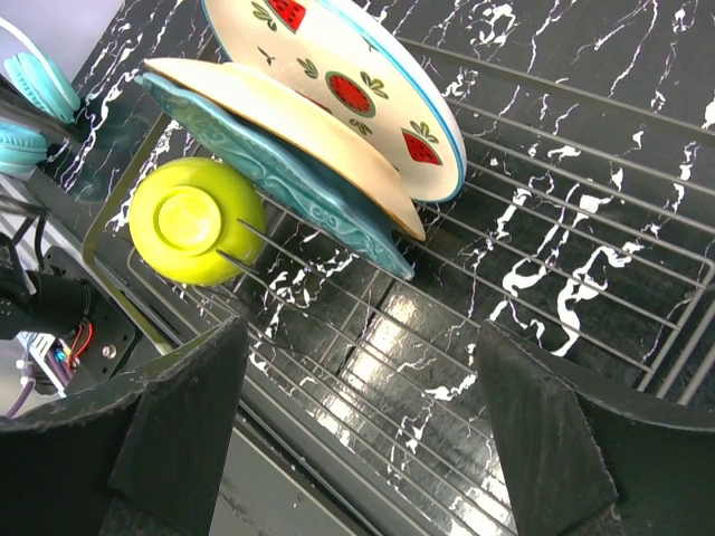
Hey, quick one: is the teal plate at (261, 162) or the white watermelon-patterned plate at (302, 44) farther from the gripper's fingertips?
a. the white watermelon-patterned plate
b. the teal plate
b. the teal plate
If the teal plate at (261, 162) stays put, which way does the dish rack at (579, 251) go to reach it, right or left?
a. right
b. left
b. left
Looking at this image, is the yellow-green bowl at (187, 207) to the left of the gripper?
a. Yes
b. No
a. Yes
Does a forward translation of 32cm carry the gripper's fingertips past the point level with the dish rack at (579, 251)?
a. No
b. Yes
b. Yes
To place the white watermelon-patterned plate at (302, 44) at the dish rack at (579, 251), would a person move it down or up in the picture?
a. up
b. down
b. down
